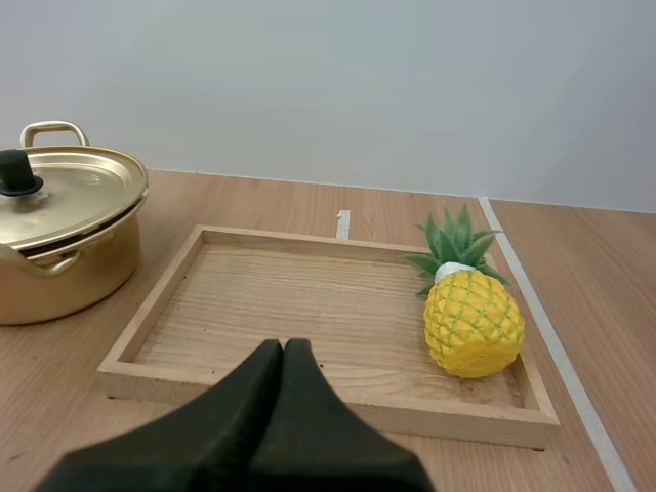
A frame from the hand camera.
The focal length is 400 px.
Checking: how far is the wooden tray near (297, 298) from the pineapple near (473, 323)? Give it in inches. Around 5.3 inches
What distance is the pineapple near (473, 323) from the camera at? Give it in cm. Around 22.2 centimeters
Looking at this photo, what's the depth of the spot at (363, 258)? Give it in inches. Around 13.7 inches
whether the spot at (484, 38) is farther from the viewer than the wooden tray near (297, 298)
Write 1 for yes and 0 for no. 1
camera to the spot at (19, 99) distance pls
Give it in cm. Around 45.1 centimeters
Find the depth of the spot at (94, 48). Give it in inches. Around 16.2 inches
